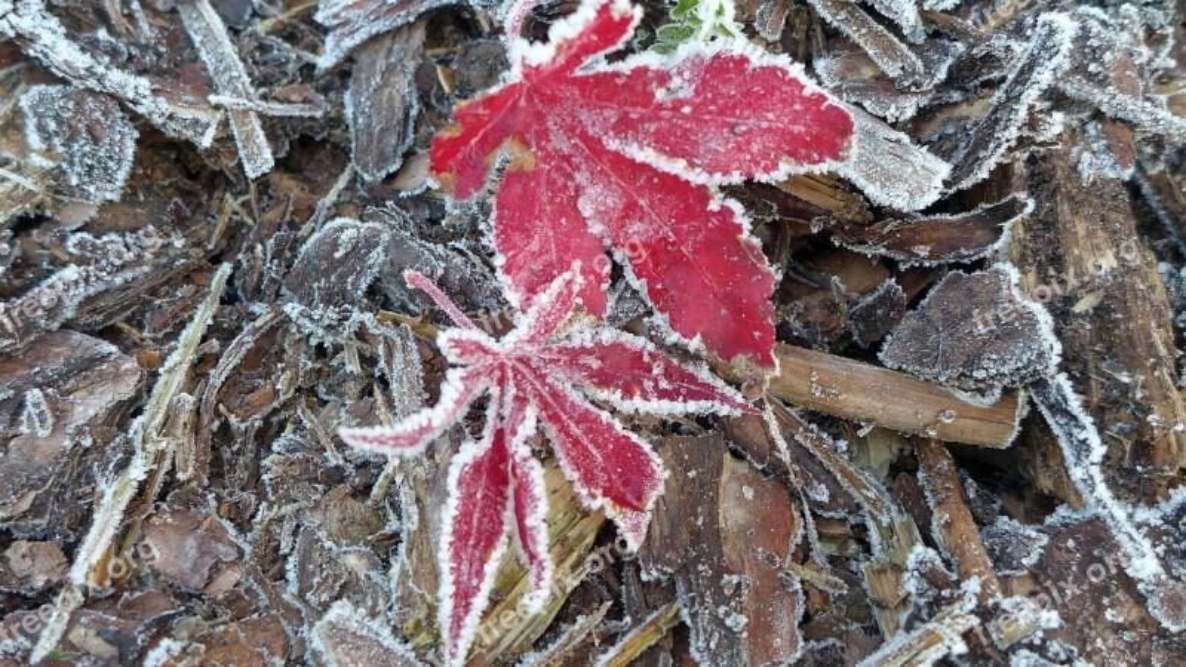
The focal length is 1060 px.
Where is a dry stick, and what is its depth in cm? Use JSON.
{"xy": [888, 397], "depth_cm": 18.2}
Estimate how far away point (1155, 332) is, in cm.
18.0
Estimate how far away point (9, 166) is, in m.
0.186
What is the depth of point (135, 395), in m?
0.181
